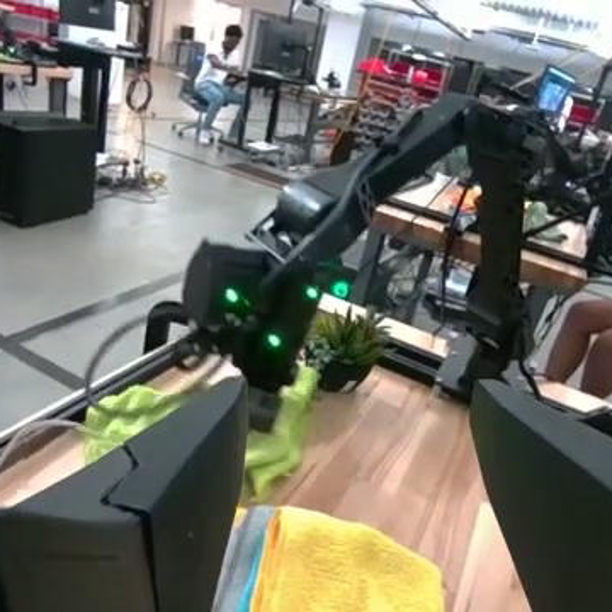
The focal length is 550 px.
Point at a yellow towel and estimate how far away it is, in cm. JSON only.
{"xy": [337, 568], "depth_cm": 40.2}
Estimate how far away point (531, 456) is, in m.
0.08
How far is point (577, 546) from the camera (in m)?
0.07
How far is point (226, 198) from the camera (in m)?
4.82
